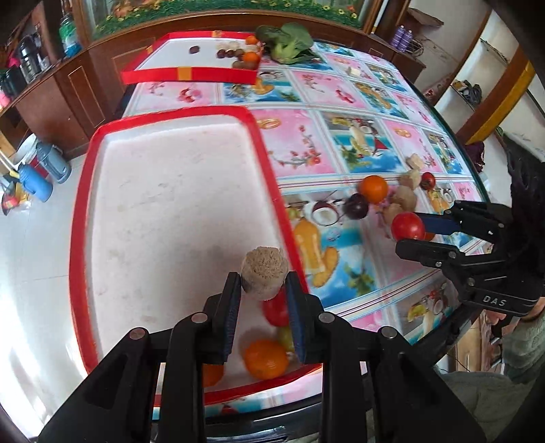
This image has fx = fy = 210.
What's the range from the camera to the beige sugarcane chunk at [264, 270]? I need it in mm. About 109 mm.
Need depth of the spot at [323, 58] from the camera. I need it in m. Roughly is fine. About 0.41 m.
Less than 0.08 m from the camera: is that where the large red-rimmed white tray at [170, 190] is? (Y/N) N.
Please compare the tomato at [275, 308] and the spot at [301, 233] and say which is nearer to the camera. The tomato at [275, 308].
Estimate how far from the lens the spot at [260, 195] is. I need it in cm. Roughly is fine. About 22 cm.
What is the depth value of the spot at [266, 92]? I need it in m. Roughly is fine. About 0.30 m.
